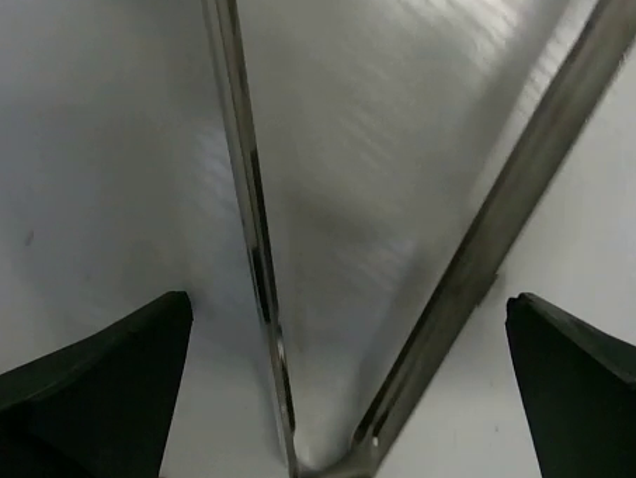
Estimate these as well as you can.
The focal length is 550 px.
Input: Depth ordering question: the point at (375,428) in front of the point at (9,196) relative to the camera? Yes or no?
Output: no
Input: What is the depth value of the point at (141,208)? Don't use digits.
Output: fourteen centimetres
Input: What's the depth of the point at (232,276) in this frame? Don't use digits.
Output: fifteen centimetres
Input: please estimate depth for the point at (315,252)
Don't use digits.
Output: fifteen centimetres
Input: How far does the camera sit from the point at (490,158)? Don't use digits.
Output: thirteen centimetres
